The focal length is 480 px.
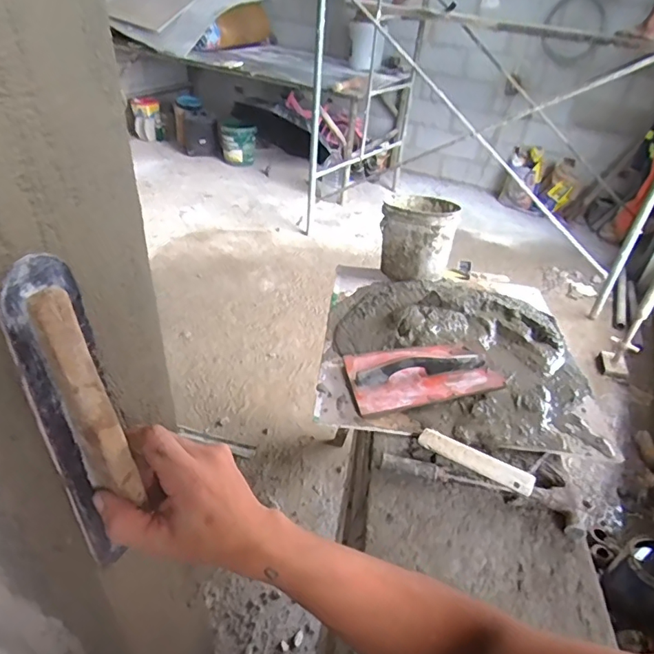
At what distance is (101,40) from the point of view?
237 mm

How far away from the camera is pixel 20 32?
206 millimetres

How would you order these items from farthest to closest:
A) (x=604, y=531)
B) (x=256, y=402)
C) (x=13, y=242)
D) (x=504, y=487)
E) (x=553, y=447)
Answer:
(x=256, y=402) → (x=604, y=531) → (x=553, y=447) → (x=504, y=487) → (x=13, y=242)

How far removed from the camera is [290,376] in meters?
2.212

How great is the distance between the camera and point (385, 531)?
0.708m

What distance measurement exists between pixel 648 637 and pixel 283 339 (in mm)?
1777

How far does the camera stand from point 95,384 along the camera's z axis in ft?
0.893

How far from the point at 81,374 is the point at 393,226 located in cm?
105.3

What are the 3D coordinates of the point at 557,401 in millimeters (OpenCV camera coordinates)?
(464, 151, 955)

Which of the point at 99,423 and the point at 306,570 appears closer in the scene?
the point at 99,423

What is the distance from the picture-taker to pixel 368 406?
88.0 centimetres

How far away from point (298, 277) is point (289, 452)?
1359mm

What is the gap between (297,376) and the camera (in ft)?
7.273

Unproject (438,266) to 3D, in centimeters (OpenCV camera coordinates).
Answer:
(29.8, -16.1, 127.9)

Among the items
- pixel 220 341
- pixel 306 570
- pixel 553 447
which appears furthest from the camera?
pixel 220 341

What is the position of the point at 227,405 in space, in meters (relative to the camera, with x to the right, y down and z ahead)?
(-0.417, 0.332, 2.028)

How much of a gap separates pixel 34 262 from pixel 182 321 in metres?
2.298

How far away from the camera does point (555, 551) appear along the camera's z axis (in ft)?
2.305

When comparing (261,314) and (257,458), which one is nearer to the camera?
(257,458)

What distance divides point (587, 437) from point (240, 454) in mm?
1243

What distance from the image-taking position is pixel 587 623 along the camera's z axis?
620 mm

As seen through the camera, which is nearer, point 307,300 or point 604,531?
point 604,531

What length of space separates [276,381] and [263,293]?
72.7cm
